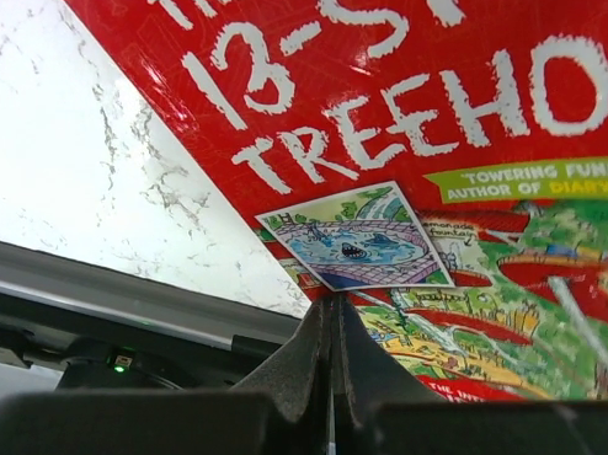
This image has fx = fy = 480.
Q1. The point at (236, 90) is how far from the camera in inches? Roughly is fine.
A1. About 4 inches.

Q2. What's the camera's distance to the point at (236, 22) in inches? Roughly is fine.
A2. Somewhere near 3 inches.

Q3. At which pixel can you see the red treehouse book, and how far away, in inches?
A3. (454, 100), 3 inches

